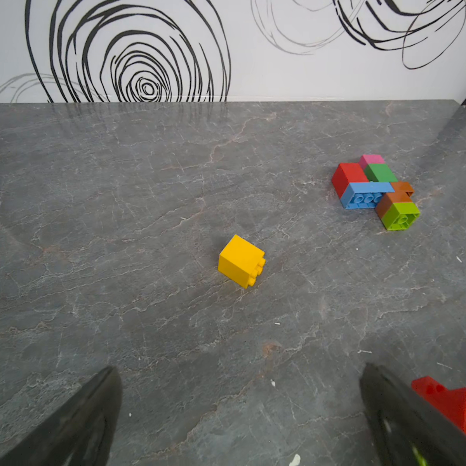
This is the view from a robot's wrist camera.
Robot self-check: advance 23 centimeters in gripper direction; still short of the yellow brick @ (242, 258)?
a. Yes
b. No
b.
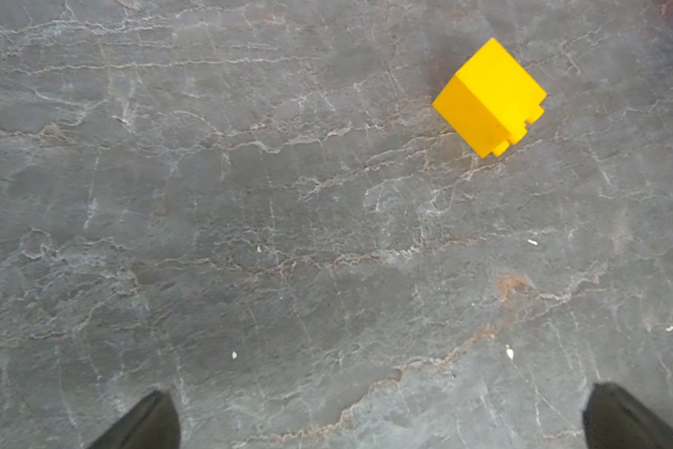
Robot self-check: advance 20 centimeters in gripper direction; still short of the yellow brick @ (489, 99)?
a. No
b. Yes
a.
